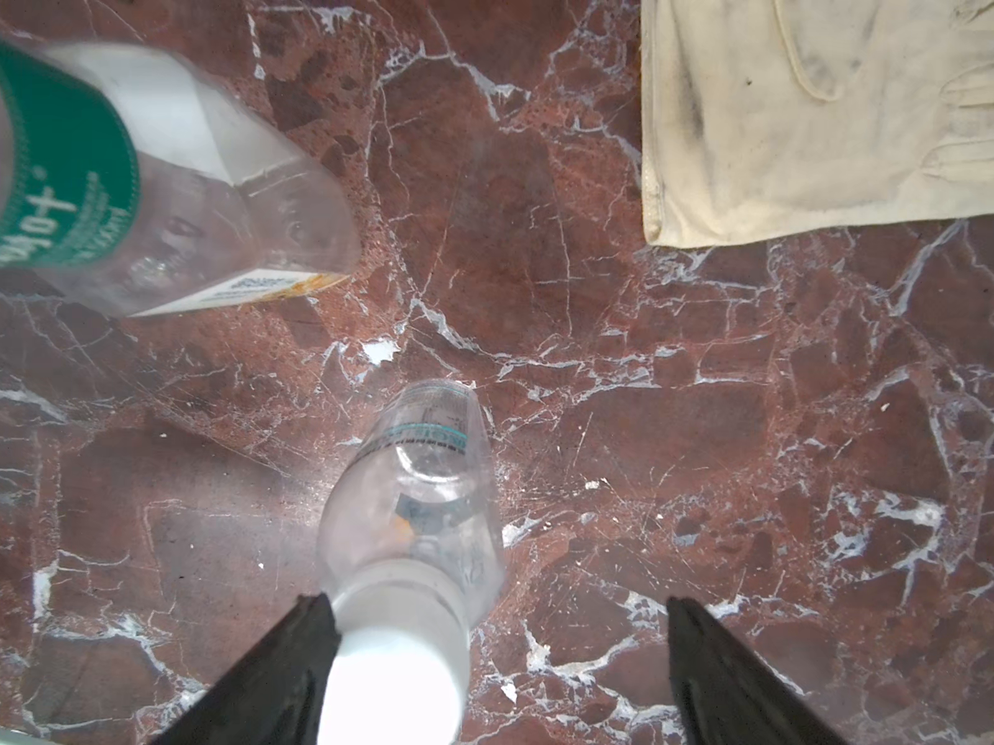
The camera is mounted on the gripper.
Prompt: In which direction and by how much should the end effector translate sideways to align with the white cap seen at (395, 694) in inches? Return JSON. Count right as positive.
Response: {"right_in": -0.9}

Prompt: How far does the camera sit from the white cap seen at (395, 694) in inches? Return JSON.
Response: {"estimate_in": 3.8}

